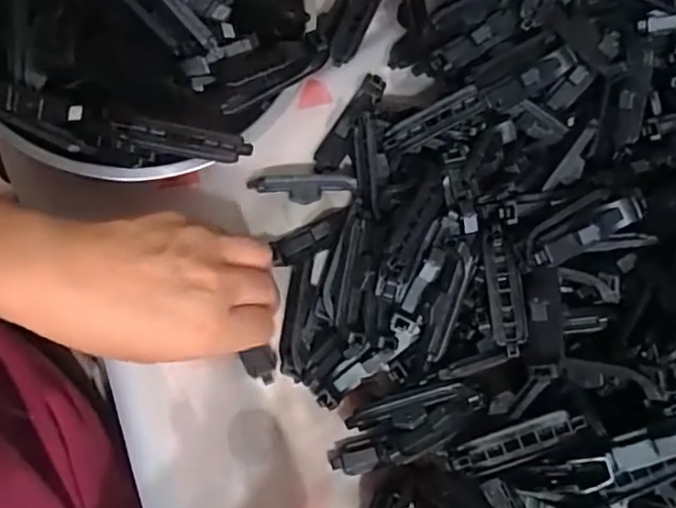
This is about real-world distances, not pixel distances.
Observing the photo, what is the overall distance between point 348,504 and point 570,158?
0.245 meters

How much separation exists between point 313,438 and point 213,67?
223 millimetres

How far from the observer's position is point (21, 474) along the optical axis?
0.310m

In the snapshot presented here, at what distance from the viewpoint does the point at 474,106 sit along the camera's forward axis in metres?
0.379

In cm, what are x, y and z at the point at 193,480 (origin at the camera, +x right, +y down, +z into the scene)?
(-8.0, 12.6, 35.3)

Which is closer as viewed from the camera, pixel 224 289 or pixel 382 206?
pixel 224 289

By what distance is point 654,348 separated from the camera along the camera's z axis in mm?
320

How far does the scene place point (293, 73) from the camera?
1.177ft

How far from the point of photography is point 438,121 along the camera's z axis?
38.5 centimetres

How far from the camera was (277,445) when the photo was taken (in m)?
0.361

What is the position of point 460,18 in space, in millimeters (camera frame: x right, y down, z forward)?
(78, -149, 392)

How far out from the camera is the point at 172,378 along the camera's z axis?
370 mm

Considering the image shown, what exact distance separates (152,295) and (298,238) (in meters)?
0.125

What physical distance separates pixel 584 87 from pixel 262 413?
0.292m

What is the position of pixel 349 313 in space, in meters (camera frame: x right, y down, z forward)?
(0.006, 0.034, 0.358)

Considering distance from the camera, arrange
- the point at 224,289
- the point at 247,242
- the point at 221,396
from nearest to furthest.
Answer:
the point at 224,289
the point at 247,242
the point at 221,396

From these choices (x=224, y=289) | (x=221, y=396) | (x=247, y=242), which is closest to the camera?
(x=224, y=289)

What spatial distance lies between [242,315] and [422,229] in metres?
0.119

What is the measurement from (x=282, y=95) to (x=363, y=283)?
0.120 meters

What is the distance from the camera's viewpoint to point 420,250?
0.364 metres

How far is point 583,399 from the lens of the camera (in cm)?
34.8

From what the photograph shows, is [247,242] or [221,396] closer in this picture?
[247,242]
